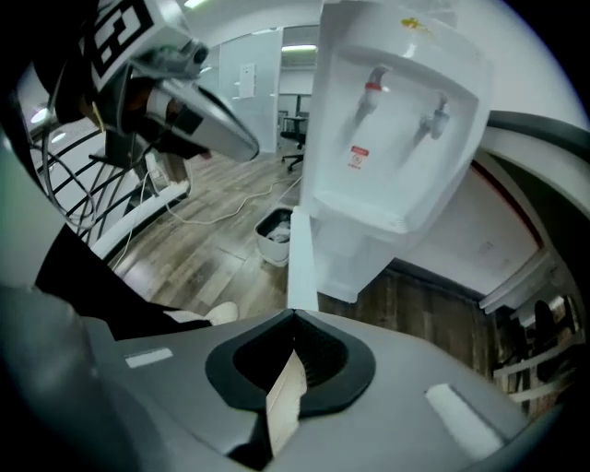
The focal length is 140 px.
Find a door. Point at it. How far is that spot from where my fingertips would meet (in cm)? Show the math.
Where the fingertips would meet: pixel (287, 303), depth ≈ 10.7 cm
Door: pixel (303, 263), depth ≈ 23.1 cm
Ahead = object depth - fingertip depth = 23.1 - 10.7 = 12.4 cm
Right of the fingertips ≈ 1.9 cm
Down from the fingertips ≈ -1.1 cm
Distance = √(ahead² + right² + down²) = √(12.4² + 1.9² + (-1.1)²) = 12.6 cm
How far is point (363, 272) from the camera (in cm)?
45.8
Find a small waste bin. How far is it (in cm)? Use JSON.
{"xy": [275, 234], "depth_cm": 62.6}
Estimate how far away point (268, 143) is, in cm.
215.0
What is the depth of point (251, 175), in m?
1.441
